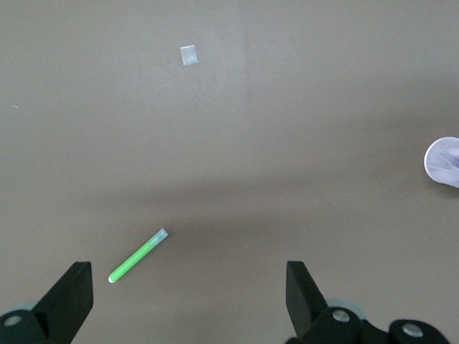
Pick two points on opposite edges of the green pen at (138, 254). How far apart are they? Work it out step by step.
Physical size ≈ 13.6 cm
Edges: (109, 281), (165, 231)
Size in pixels = √((165 − 109)² + (281 − 231)²) = 75 px
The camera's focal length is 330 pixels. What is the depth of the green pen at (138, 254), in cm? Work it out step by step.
Depth = focal length × physical size ÷ size in pixels = 330 × 13.6 ÷ 75 = 59.8 cm
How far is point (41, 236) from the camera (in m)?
0.578
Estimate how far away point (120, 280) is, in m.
0.586
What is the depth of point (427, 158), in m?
0.556
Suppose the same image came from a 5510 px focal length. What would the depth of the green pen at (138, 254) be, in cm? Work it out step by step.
Depth = focal length × physical size ÷ size in pixels = 5510 × 13.6 ÷ 75 = 999.1 cm
